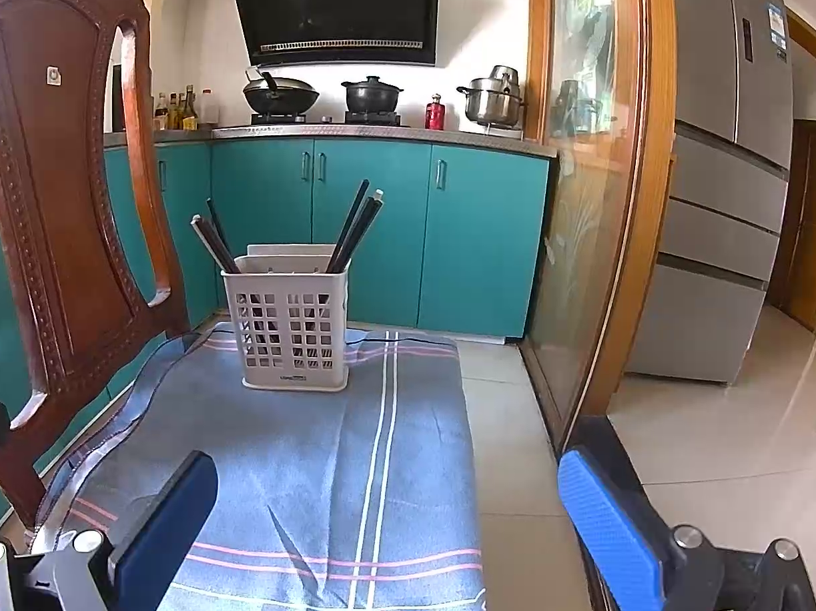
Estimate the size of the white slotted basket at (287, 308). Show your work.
Physical span ≈ 18.1 cm
Opposite edges: (284, 244), (285, 389)
Apparent span = √((285 − 284)² + (389 − 244)²) = 145 px
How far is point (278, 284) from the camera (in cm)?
43.6
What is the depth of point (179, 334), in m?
0.560
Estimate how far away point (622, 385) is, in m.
1.365
